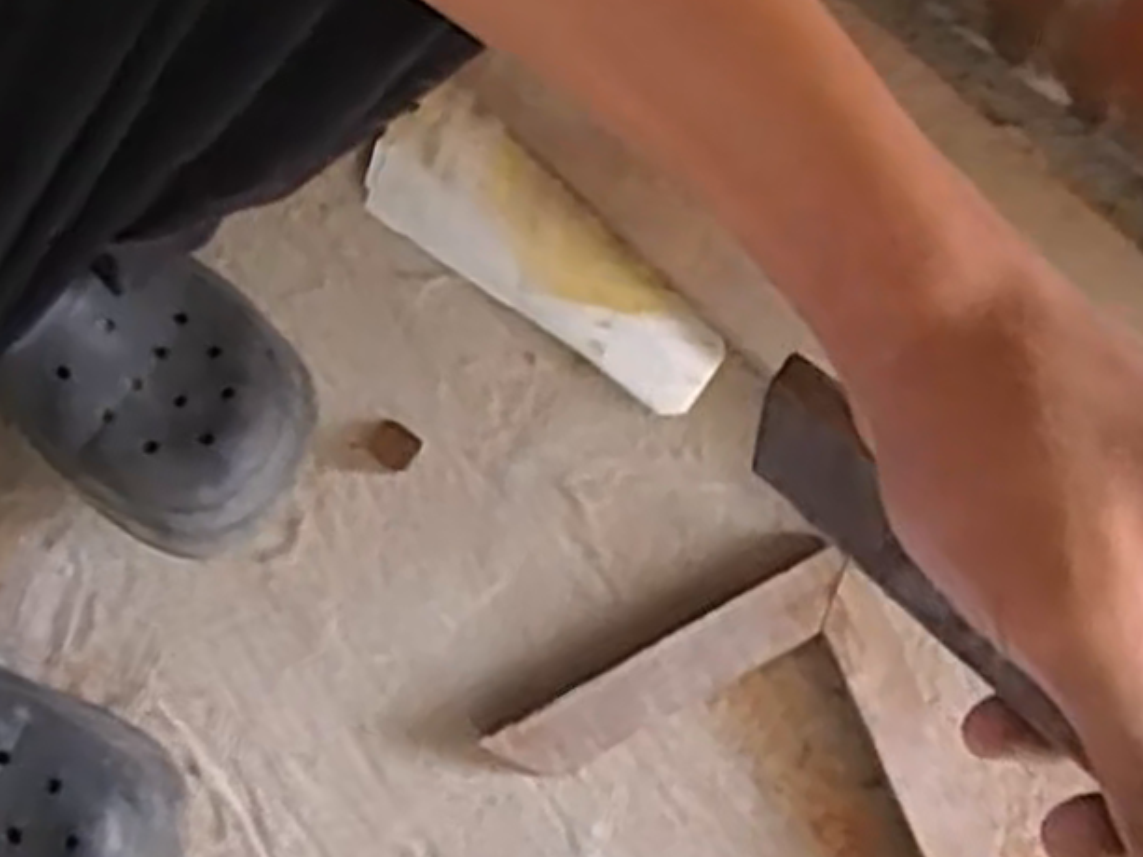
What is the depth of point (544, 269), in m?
0.724
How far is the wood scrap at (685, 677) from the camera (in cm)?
67.1
